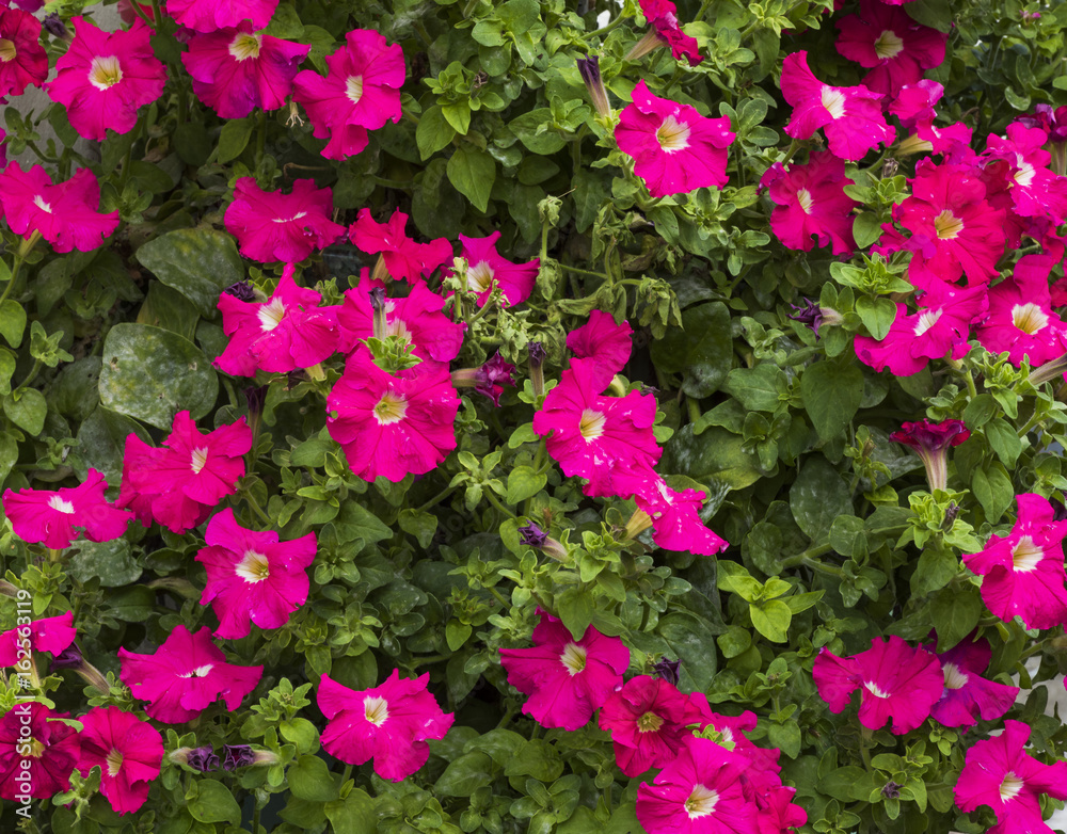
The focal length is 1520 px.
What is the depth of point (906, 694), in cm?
67.1
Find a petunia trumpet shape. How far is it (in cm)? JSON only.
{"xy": [186, 676], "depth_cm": 67.0}
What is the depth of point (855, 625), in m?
0.702
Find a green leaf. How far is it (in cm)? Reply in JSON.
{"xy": [155, 375], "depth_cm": 74.9}
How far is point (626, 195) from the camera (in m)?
0.690
